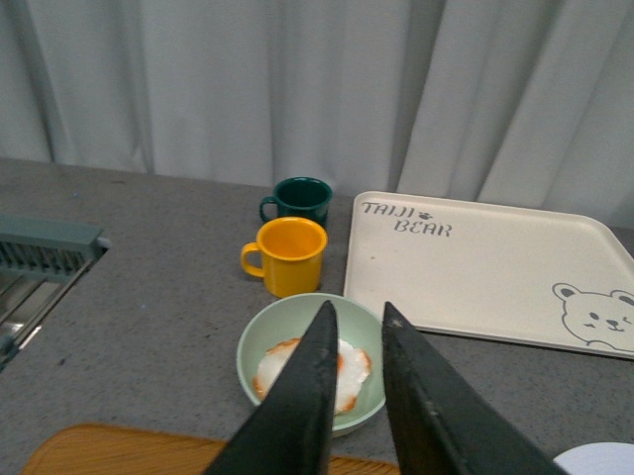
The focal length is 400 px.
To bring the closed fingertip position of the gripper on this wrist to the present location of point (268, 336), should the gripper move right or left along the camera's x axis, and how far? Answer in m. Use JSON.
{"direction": "left", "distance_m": 0.054}

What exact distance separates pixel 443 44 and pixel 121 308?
0.493m

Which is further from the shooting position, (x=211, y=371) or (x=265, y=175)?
(x=265, y=175)

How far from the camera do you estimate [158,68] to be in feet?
1.860

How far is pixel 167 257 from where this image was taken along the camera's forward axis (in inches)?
19.92

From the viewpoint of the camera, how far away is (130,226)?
22.08 inches

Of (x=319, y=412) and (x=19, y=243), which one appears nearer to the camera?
(x=319, y=412)

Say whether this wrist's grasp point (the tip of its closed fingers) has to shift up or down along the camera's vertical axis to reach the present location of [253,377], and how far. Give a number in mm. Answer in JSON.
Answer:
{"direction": "down", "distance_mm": 93}

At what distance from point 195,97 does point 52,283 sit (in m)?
0.334

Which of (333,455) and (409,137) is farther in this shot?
(409,137)

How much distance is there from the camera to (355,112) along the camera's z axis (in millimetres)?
563

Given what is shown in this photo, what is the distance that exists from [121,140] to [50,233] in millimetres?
201

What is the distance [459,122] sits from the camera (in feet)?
1.801

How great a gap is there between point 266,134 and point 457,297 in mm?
363

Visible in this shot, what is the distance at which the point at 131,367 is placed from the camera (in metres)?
0.371

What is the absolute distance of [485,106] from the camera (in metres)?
0.544

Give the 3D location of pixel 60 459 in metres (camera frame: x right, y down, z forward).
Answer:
(-0.189, 0.161, 0.291)

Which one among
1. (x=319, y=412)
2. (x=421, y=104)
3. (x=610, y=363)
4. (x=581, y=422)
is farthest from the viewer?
(x=421, y=104)

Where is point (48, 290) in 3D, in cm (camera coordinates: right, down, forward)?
(-36.6, 6.4, 53.5)

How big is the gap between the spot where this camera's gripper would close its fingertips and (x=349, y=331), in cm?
28.4

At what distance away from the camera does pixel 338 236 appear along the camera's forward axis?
0.562 metres

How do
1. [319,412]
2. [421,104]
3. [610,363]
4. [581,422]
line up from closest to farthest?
1. [319,412]
2. [581,422]
3. [610,363]
4. [421,104]

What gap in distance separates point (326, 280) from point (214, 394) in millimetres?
190

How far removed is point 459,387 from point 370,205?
0.568m

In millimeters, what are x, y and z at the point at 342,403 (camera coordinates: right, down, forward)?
(21, 131, 324)

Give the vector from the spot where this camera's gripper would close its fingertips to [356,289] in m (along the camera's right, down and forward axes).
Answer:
(0.037, 0.036, 0.368)

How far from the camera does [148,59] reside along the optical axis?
1.844ft
